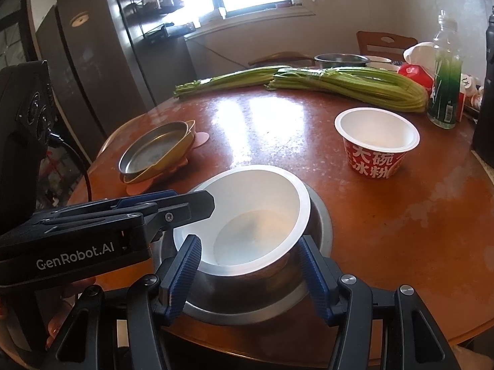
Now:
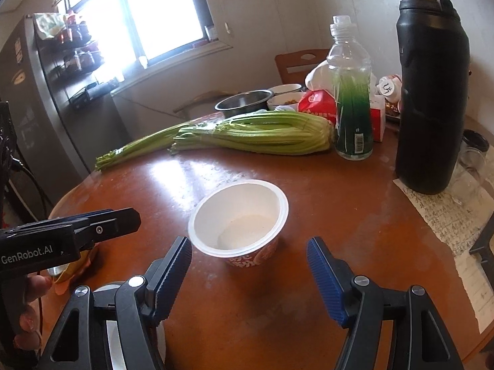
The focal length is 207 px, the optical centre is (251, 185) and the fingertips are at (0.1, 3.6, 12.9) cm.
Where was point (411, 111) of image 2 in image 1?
[492, 96]
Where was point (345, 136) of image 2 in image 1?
[439, 105]
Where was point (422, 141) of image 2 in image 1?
out of view
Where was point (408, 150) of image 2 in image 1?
[486, 128]
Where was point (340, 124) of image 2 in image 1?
[436, 94]
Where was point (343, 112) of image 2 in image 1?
[441, 84]
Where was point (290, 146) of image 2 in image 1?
[392, 102]
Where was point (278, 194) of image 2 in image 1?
[407, 122]
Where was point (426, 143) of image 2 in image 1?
out of view
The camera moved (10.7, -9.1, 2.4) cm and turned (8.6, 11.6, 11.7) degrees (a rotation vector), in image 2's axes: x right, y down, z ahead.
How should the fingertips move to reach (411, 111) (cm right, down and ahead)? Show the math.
In image 1: (492, 96)
Lens distortion: too large to triangulate
Estimated depth ≈ 18.7 cm
Right of the camera ≈ 19.9 cm
Down from the camera ≈ -9.2 cm
From the fingertips = (right, down, depth) - fingertips = (19.9, -9.2, 18.7) - (0.1, 3.6, 12.9) = (19.8, -12.8, 5.8) cm
Would closing now pinch that exact spot? no
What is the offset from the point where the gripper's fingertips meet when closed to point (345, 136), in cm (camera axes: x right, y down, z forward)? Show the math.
In image 1: (439, 105)
Lens distortion: too large to triangulate
Estimated depth ≈ 29.9 cm
Right of the camera ≈ 15.1 cm
Down from the camera ≈ -7.8 cm
From the fingertips = (right, down, depth) - fingertips = (15.1, -7.8, 29.9) - (0.1, 3.6, 12.9) = (15.0, -11.4, 17.0) cm
Would closing now pinch that exact spot? no
